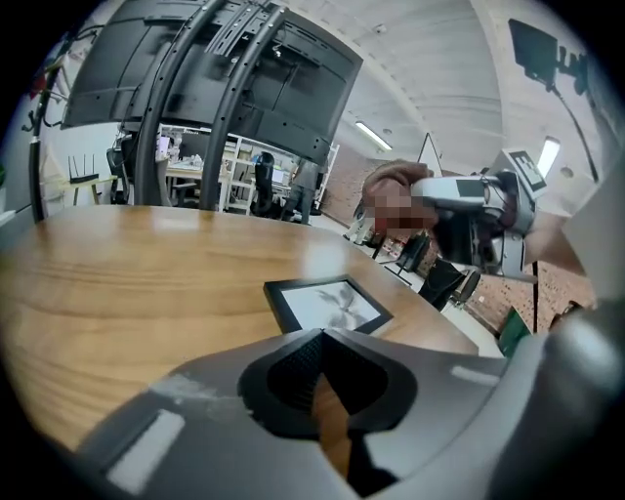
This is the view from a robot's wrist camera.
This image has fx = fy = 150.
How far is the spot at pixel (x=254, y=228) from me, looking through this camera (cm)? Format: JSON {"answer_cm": 35.7}
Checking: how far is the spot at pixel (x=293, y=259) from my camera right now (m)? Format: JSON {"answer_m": 0.279}
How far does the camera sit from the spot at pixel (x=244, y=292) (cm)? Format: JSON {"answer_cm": 16.6}
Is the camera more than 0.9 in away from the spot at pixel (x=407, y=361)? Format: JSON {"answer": true}
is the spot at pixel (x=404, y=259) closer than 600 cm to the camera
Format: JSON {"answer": true}
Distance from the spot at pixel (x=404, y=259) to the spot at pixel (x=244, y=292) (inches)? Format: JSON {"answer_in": 135.4}
